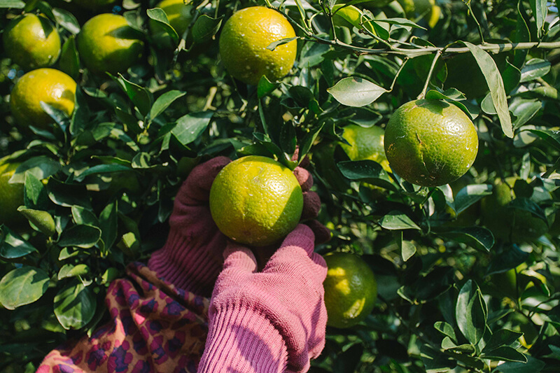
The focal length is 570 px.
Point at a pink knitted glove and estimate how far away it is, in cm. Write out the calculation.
Pixel: (204, 235)
Edge pixels: (148, 264), (311, 178)
Size in the image = √((311 − 148)² + (264 − 178)²) = 184 px
Real size ≈ 16.3 cm
Depth = focal length × real size / size in the image = 570 × 16.3 / 184 = 50.5 cm
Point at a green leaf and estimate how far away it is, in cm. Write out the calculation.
Pixel: (493, 86)
Edge pixels: (470, 43), (512, 137)
Size in the image = √((512 − 470)² + (137 − 43)²) = 103 px
Real size ≈ 7.2 cm
Depth = focal length × real size / size in the image = 570 × 7.2 / 103 = 39.8 cm
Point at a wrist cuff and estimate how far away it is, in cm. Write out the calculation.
Pixel: (242, 343)
Edge pixels: (208, 335), (287, 353)
Size in the image = √((287 − 208)² + (353 − 335)²) = 81 px
Real size ≈ 5.6 cm
Depth = focal length × real size / size in the image = 570 × 5.6 / 81 = 39.4 cm
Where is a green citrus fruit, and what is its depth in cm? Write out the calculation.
Pixel: (255, 201)
Edge pixels: (210, 192), (302, 208)
Size in the image = √((302 − 210)² + (208 − 192)²) = 93 px
Real size ≈ 7.2 cm
Depth = focal length × real size / size in the image = 570 × 7.2 / 93 = 44.1 cm
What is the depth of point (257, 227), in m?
0.439
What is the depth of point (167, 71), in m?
0.581
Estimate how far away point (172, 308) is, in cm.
46.8
